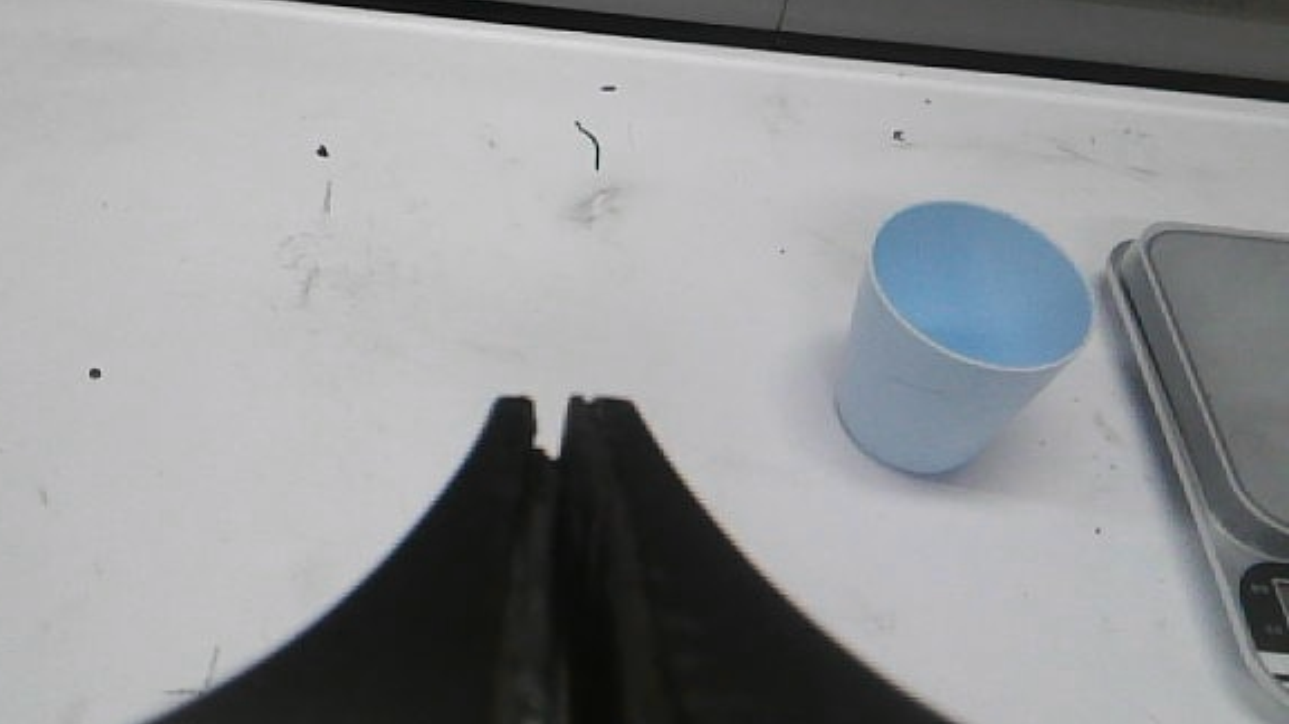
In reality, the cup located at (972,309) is 3.9 inches wide.
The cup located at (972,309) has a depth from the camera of 16.9 inches.
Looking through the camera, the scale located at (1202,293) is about 17.4 inches away.
